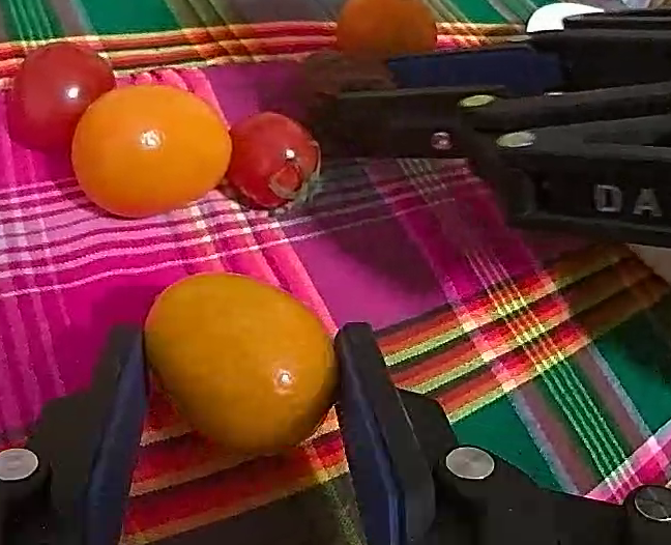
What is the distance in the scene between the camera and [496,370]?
0.172 m

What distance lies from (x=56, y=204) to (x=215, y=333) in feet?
0.231

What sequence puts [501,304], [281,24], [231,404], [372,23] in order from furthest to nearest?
1. [281,24]
2. [372,23]
3. [501,304]
4. [231,404]

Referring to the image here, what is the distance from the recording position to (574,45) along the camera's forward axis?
17.4 cm

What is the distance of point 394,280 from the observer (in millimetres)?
178

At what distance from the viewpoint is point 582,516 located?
8.0 cm

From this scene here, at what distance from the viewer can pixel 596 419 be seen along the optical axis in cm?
17.4

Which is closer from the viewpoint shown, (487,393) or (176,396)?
(176,396)

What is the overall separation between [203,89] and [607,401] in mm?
159

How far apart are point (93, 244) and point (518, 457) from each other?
121 millimetres

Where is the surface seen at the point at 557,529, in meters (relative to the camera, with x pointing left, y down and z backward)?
(-0.030, 0.035, -0.078)

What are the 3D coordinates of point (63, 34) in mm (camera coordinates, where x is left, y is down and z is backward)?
(90, -78, -188)

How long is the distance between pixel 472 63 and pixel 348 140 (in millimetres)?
46

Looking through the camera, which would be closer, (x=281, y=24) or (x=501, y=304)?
(x=501, y=304)

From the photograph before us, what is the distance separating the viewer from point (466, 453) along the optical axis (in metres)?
0.086

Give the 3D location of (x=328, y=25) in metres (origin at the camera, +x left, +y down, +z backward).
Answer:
(0.001, -0.099, -0.243)

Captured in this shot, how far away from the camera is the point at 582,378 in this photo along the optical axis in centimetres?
18.1

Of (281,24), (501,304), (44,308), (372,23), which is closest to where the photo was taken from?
(44,308)

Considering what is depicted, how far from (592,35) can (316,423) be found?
0.136m

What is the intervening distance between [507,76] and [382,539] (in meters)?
0.143

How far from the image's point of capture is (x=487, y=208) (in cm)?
21.0

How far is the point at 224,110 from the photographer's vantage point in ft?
0.633
